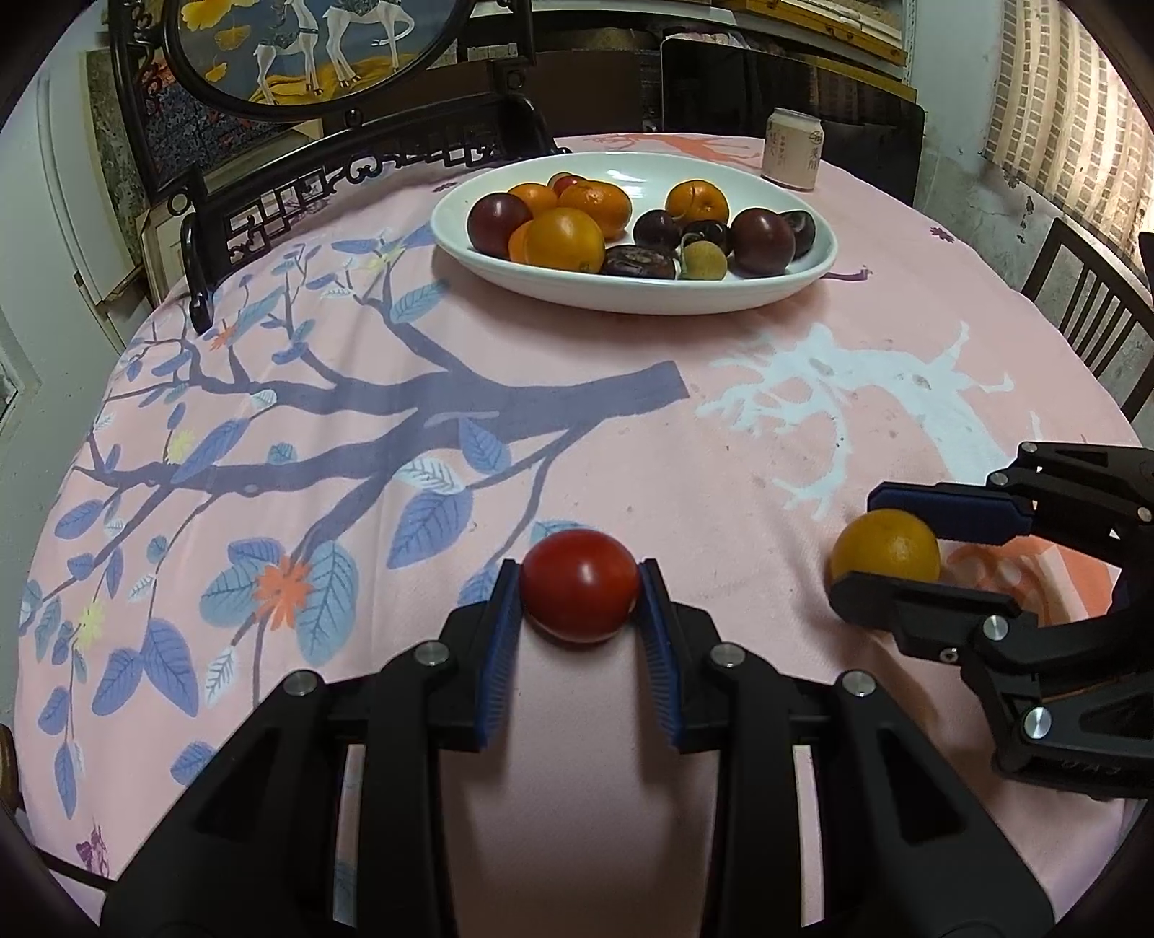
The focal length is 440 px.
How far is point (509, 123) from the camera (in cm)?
37.3
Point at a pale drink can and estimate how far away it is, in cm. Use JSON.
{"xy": [793, 147], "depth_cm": 34.0}
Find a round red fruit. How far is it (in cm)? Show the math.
Pixel: (578, 594)
Edge pixels: (520, 587), (640, 587)
Size in the image = 640 - 520 = 120 px
True size: about 3.0 cm
Depth = focal length * true size / size in the image = 440 * 3.0 / 120 = 11.0 cm
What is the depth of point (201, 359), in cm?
22.4
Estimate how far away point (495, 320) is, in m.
0.210
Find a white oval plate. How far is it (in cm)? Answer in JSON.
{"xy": [649, 299], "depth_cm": 17.3}
